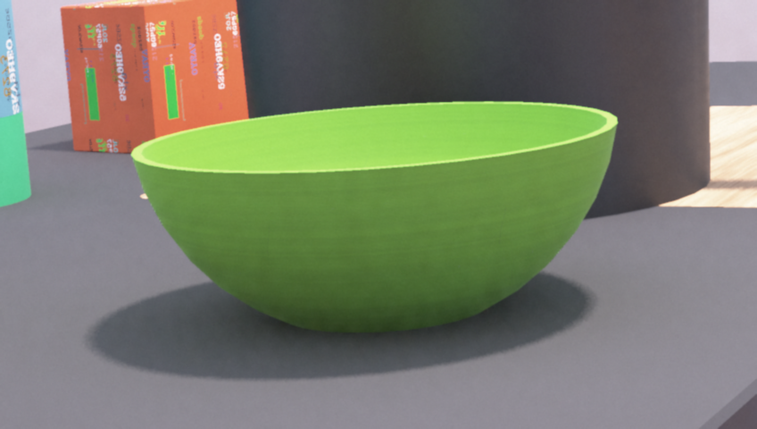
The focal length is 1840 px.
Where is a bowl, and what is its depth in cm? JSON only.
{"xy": [381, 216], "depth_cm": 50.0}
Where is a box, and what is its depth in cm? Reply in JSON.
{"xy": [151, 70], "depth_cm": 96.8}
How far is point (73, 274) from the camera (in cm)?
66.5
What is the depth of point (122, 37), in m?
0.976
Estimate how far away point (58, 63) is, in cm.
356.1
